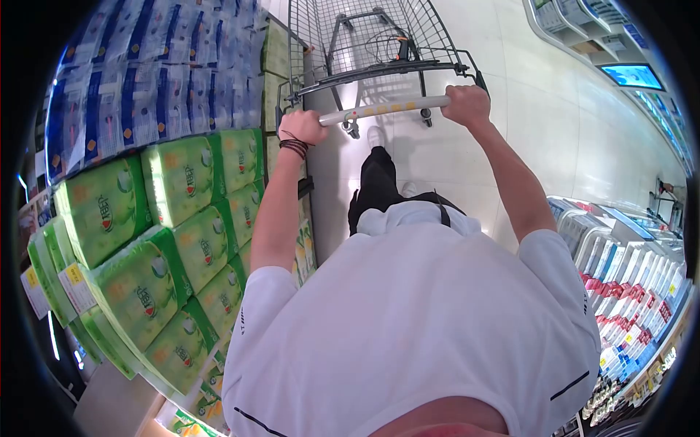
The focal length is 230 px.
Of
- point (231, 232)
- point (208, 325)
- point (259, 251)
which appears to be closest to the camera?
point (259, 251)

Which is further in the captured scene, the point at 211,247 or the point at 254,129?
the point at 254,129

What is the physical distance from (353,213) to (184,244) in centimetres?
49.6

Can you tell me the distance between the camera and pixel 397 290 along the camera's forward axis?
0.266 metres

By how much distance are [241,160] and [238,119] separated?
15.7cm

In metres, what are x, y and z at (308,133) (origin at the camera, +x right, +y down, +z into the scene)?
(-0.109, -0.208, 0.449)

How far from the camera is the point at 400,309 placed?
0.235 metres

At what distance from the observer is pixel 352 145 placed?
4.510 ft

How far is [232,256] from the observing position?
68.4cm

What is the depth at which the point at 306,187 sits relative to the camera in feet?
4.740

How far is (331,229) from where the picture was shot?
1.712m

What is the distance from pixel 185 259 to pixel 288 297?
1.267 ft

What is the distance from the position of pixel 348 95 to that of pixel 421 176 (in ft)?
2.288

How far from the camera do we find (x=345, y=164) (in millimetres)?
1439

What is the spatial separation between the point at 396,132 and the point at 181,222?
123.9cm

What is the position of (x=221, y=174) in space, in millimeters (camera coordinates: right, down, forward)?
(-428, -170, 597)

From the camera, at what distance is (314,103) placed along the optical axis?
1177 mm

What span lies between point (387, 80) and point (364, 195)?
90.3 centimetres

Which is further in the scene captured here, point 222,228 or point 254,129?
point 254,129

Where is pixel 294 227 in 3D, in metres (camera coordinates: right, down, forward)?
(-0.116, -0.002, 0.403)

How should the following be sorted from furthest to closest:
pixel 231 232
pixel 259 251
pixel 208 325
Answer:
pixel 231 232 > pixel 208 325 > pixel 259 251

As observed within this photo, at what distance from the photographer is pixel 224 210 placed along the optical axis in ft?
2.055
